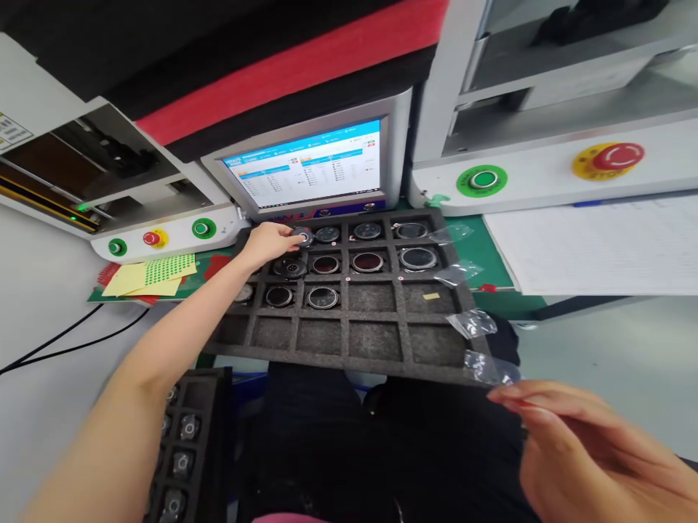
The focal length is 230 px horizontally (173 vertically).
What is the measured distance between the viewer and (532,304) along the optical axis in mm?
907

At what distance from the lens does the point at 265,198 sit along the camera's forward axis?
1.307 feet

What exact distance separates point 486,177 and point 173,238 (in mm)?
570

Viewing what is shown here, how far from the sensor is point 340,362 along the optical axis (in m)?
0.287

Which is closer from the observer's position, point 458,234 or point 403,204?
point 458,234

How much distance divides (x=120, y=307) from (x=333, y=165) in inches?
30.43

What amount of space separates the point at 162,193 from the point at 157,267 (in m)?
0.236

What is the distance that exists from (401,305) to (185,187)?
540 millimetres

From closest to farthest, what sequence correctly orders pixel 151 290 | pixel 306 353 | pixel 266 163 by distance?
pixel 306 353 → pixel 266 163 → pixel 151 290

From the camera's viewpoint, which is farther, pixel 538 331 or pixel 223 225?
pixel 538 331

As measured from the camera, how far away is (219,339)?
0.323 m

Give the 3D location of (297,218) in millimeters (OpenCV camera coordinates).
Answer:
(-102, -113, 452)

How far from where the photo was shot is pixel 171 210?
0.465 meters

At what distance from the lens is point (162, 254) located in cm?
44.7

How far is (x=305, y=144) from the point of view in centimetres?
30.7

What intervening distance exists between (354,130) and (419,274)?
10.12 inches

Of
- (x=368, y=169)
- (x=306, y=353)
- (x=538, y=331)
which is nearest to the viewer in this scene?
(x=306, y=353)

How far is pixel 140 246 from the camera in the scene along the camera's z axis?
0.433m

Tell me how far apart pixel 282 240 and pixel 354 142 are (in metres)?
0.192

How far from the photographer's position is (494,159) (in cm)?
40.0

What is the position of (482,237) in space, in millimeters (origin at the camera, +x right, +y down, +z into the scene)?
(185, -47, 411)

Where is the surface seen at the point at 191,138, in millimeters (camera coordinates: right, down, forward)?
(-192, -205, 249)

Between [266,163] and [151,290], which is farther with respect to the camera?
[151,290]
